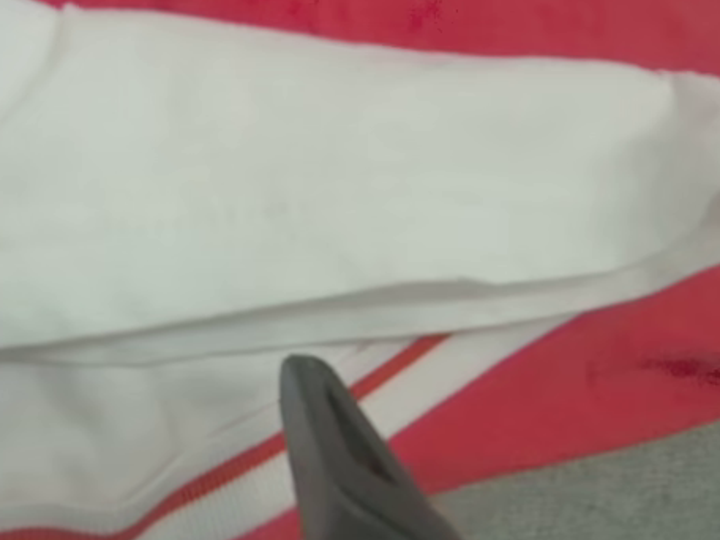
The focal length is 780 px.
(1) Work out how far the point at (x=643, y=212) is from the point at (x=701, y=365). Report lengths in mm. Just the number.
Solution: 57
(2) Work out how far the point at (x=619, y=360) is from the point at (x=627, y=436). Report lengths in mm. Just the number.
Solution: 16
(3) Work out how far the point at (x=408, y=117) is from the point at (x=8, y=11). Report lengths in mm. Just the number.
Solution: 65
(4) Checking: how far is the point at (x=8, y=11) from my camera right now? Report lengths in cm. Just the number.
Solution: 10.3
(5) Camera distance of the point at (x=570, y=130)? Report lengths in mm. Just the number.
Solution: 150
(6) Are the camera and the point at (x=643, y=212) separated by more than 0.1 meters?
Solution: Yes.
